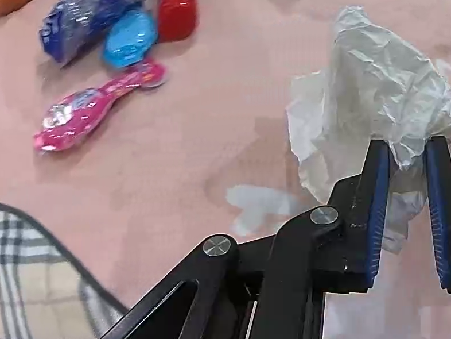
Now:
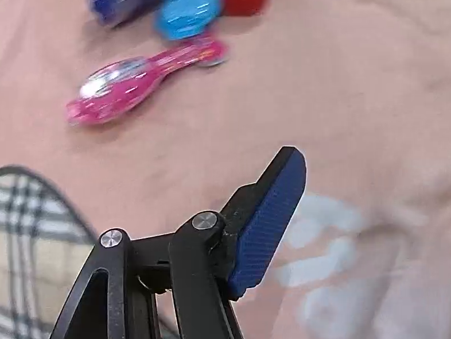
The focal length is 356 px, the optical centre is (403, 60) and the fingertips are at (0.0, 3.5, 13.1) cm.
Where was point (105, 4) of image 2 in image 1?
[56, 43]
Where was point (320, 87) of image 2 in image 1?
[252, 93]
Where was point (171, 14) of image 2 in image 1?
[114, 46]
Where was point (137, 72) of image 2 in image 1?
[90, 100]
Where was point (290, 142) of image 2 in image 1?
[230, 144]
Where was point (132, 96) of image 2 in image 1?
[87, 122]
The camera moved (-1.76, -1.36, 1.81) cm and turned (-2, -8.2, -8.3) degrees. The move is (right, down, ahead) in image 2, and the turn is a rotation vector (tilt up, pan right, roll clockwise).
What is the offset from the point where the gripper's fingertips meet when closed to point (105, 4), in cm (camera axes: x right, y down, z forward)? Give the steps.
Match in image 1: (56, 43)
Lens distortion: too large to triangulate
Estimated depth ≈ 16.2 cm
Right of the camera ≈ -18.7 cm
Down from the camera ≈ -3.5 cm
Offset = (right, down, depth) - fingertips = (-18.7, -3.5, 16.2) - (0.0, 3.5, 13.1) = (-18.7, -7.0, 3.1) cm
Is that point where the fingertips would close? no
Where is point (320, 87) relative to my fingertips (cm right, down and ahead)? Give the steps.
Match in image 1: (252, 93)
Lens distortion: large, but it has little effect on this depth
With the camera's turn undone = (252, 93) rotated by (2, 8.2, 8.3) degrees = (307, 62)
Disparity in y = 62 - 87 = -25 px
Pixels from centre = 62 - 60 = 2 px
Depth = (focal length · move down - pixels from centre · move ahead) / disparity = (356 · (-1.36) - 2 · 1.81) / (-25) = (-484.16 - 3.62) / (-25) = -487.78 / (-25) = 19.5 cm
Right of the camera ≈ -4.7 cm
Down from the camera ≈ 1.5 cm
Offset = (right, down, depth) - fingertips = (-4.7, 1.5, 19.5) - (0.0, 3.5, 13.1) = (-4.7, -2.0, 6.4) cm
Is that point where the fingertips would close? no
